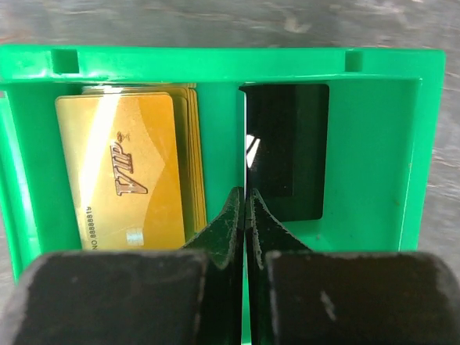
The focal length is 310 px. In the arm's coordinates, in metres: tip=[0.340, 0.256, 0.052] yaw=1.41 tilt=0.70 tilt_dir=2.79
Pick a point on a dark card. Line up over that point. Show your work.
Dark card: pixel (285, 146)
Going straight down, the gripper lands at: (235, 177)
Offset right in the picture: about 0.028 m
Offset up in the picture: about 0.019 m
Picture right, in the arm's axes = (cos(yaw), sin(yaw)) = (cos(1.41), sin(1.41)) = (0.160, 0.987)
Picture up, in the arm's axes = (-sin(yaw), cos(yaw)) = (-0.987, 0.160)
Move = offset right * picture right + offset up * picture up = 0.028 * (0.160, 0.987) + 0.019 * (-0.987, 0.160) = (-0.014, 0.031) m
New position = tip + move = (0.340, 0.256) + (-0.014, 0.031) = (0.326, 0.287) m
Distance to move = sqrt((-0.014)^2 + 0.031^2) = 0.034 m
Already lined up (within 0.02 m)? 0.034 >= 0.02, so no
